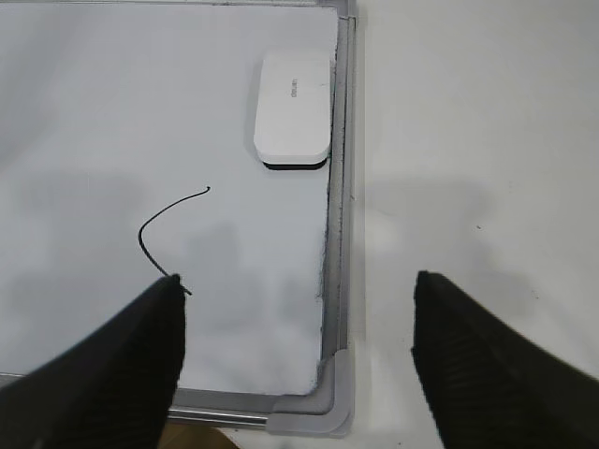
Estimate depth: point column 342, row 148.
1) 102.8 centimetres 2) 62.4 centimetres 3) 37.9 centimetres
3)

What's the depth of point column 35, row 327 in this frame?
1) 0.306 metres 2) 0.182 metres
1)

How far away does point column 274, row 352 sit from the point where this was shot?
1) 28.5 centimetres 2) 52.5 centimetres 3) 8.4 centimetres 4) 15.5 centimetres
1)

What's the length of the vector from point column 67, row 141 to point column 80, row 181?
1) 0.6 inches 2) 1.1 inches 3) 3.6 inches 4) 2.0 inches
4)

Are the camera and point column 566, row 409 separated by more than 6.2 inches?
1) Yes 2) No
2)

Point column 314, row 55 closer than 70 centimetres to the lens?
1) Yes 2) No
1)

